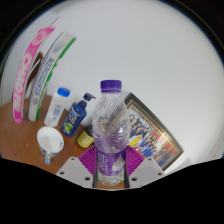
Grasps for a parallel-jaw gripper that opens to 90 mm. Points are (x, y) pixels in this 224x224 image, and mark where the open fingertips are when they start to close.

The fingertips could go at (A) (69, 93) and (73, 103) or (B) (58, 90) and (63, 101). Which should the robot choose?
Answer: B

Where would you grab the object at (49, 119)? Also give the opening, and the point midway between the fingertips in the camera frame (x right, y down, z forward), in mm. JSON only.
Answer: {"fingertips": [[52, 92], [69, 99]], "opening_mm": 79, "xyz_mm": [-203, -61, 299]}

